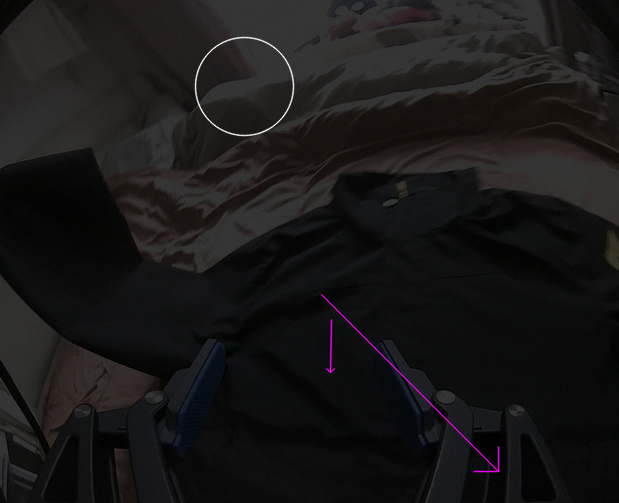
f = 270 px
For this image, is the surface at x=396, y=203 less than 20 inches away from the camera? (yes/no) Yes.
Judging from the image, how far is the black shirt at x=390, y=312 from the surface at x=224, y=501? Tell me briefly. Around 10 inches, point to point.
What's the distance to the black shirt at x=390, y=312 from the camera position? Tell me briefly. About 10 inches from the camera.
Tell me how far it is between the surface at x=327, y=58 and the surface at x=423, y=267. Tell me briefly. About 51 inches apart.
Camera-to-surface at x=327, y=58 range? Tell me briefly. Estimated at 44 inches.
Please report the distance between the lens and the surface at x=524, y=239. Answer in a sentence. I'd estimate 10 inches.
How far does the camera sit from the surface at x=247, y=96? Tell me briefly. About 32 inches from the camera.
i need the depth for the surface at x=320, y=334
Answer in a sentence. The surface at x=320, y=334 sits about 11 inches away.
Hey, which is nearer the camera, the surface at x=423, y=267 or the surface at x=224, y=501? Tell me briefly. The surface at x=224, y=501.
